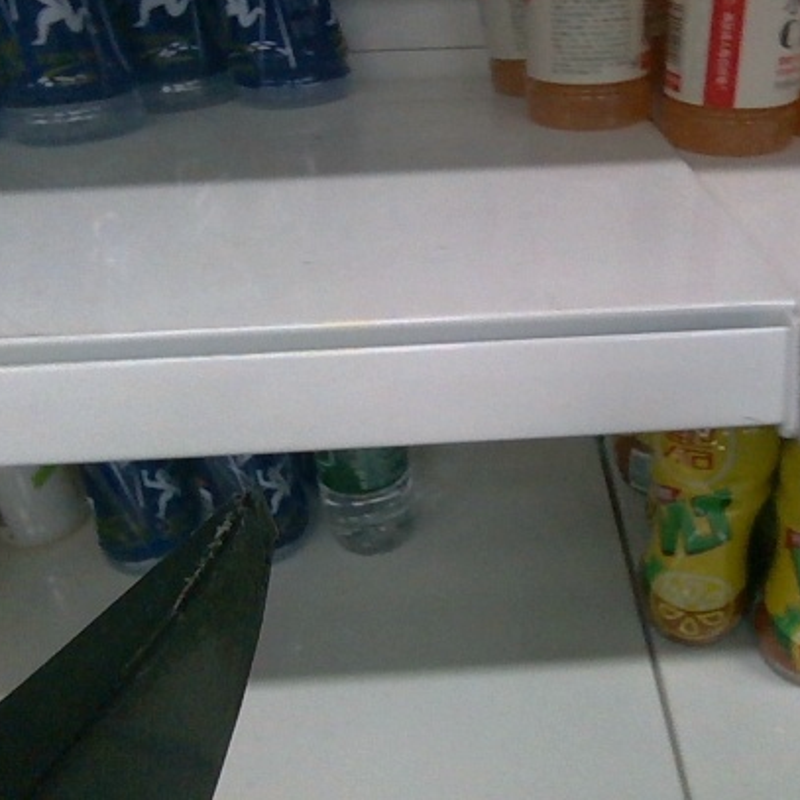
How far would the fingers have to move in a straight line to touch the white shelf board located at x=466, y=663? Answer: 41.6cm
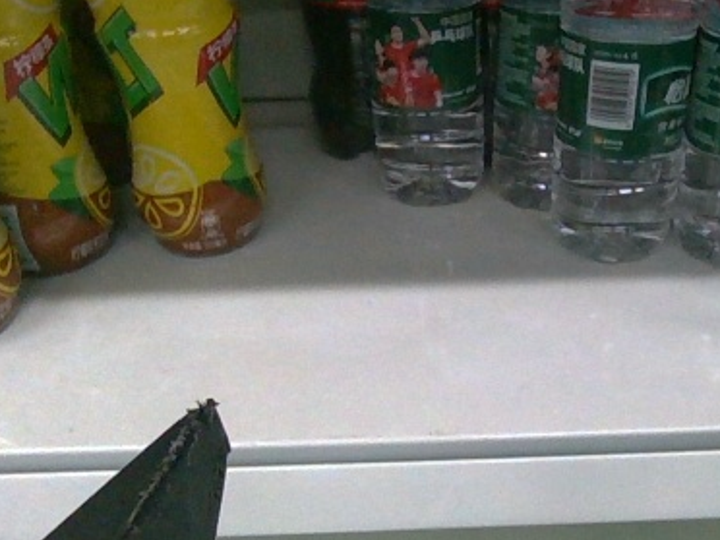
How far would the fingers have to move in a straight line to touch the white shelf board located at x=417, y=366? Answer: 23.5cm
